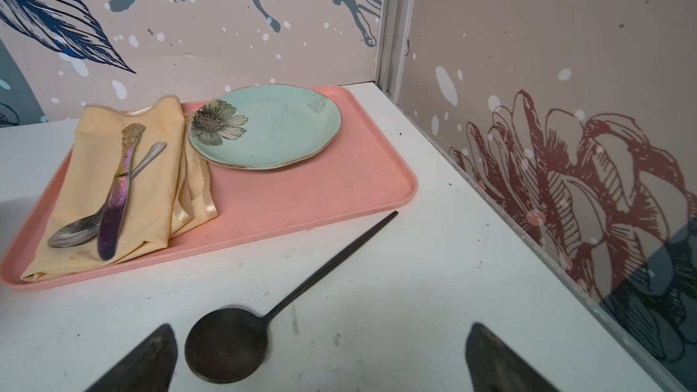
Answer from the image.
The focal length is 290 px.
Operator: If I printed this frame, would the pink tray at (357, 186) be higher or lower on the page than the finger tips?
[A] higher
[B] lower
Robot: A
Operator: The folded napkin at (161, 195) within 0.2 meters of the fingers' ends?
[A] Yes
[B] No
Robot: B
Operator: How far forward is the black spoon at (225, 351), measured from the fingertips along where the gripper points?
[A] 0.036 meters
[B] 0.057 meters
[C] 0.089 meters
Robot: B
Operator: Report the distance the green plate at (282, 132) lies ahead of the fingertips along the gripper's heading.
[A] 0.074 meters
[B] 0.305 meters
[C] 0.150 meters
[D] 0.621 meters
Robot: B
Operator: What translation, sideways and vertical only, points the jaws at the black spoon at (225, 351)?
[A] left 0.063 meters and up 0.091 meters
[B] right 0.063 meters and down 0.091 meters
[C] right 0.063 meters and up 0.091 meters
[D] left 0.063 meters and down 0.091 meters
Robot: D
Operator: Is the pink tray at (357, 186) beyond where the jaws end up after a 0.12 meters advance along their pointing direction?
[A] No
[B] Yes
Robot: B
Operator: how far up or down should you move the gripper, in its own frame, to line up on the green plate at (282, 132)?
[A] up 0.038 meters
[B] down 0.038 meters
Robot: B
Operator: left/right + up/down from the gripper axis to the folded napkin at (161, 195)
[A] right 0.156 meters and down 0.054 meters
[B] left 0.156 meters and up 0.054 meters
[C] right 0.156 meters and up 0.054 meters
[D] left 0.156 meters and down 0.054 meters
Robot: D
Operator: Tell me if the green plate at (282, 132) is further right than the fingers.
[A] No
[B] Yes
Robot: A
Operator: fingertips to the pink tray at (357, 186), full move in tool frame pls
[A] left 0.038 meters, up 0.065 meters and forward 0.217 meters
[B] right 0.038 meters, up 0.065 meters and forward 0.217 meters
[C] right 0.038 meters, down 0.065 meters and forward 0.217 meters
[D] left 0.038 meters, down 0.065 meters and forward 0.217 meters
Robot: C
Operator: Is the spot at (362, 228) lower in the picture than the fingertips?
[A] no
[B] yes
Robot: A
